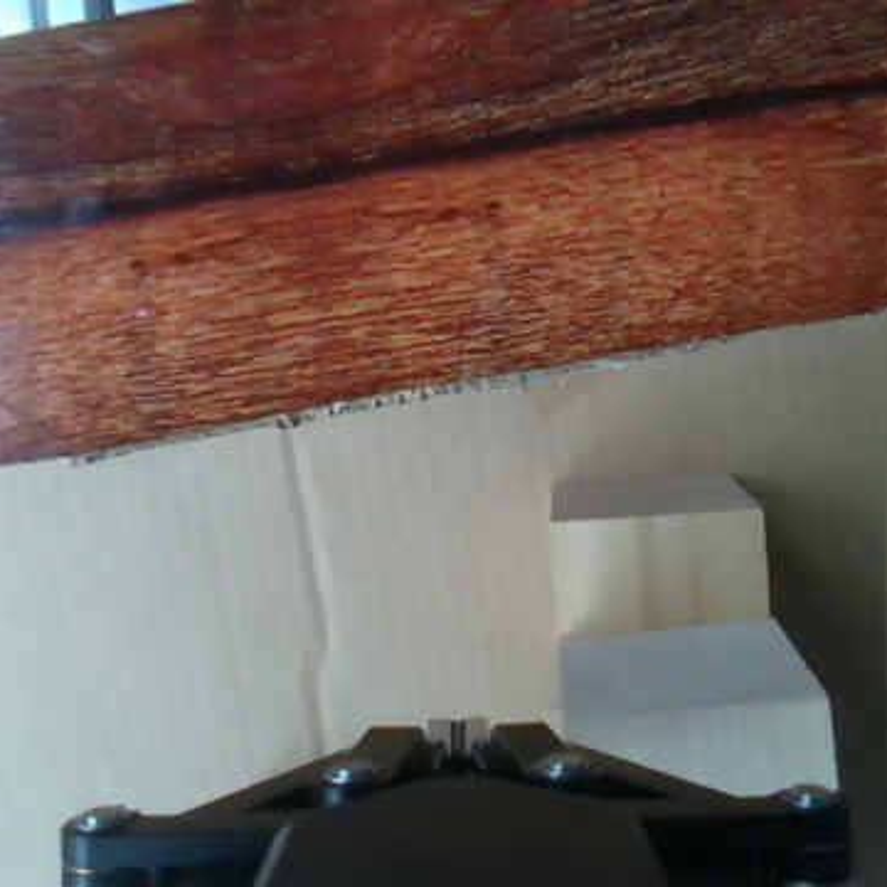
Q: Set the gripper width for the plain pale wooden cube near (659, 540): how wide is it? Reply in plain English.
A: That'd be about 5.7cm.
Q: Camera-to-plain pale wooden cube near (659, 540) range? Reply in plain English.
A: The camera is 30.3cm from the plain pale wooden cube near (659, 540).
